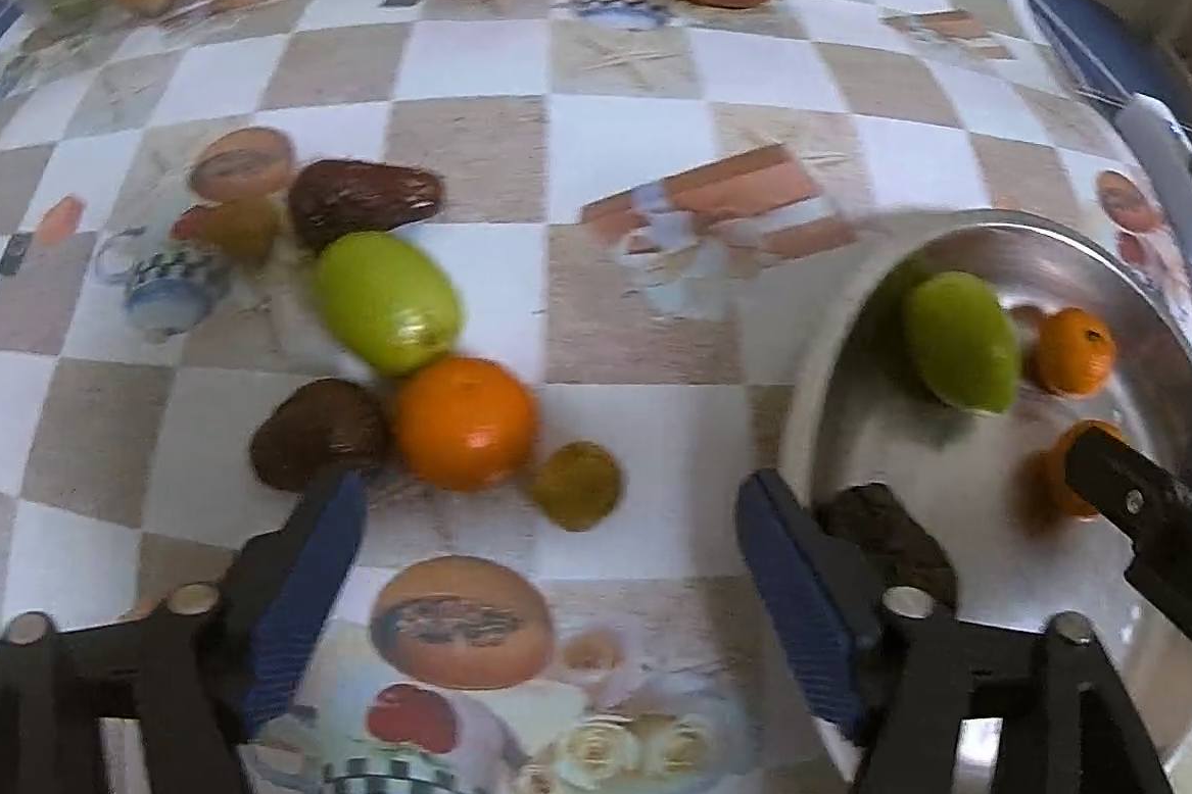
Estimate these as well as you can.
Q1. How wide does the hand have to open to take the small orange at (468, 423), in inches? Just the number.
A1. 1.5

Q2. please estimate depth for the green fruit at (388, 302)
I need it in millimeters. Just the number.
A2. 175

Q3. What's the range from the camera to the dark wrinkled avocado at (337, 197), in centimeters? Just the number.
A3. 19.8

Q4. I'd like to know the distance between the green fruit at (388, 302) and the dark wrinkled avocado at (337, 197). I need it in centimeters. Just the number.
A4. 4.9

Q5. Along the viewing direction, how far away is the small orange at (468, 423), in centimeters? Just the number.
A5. 16.0

